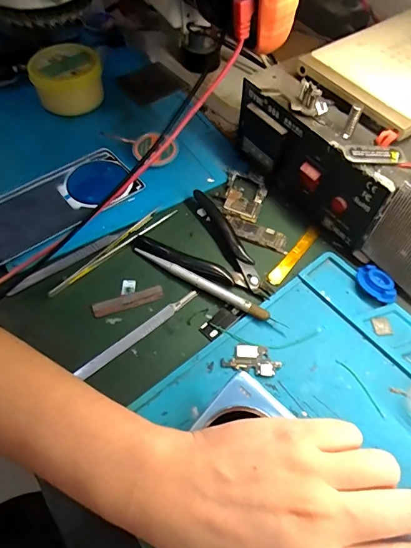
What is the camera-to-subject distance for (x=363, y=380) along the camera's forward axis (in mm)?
288

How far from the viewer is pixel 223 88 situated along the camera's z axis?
17.28 inches

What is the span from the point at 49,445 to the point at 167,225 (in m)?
0.212

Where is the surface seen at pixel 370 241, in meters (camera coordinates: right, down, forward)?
(0.137, -0.027, 0.332)

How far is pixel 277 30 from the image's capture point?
0.266m

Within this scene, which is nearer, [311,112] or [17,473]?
[311,112]

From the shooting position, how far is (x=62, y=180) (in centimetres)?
38.7

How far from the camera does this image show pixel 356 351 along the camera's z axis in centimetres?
30.0

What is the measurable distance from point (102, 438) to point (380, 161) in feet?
0.848

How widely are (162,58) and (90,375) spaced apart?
0.392 meters

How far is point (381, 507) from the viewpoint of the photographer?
19.2 cm

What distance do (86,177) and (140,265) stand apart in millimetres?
115

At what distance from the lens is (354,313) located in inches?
12.36

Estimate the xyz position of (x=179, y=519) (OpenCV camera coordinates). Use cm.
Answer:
(-1.3, 12.1, 19.6)

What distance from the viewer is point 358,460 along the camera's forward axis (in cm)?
20.8

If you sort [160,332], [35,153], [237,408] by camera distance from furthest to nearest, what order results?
1. [35,153]
2. [160,332]
3. [237,408]

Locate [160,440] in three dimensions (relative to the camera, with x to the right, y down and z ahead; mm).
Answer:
(-25, 91, 218)

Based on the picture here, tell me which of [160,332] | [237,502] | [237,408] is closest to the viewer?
[237,502]

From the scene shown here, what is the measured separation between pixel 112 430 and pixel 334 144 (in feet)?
0.813

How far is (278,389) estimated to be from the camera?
11.28 inches

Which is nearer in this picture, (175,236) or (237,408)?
(237,408)

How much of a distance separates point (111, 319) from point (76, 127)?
241mm

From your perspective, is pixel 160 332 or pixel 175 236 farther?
pixel 175 236
